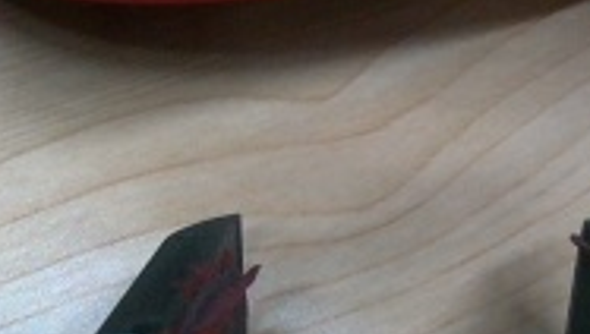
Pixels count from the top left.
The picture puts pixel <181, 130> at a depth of 12.9 centimeters.
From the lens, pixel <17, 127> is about 13.2 centimeters away.
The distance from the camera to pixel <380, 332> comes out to 10.5 centimeters.
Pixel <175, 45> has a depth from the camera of 14.1 centimeters.
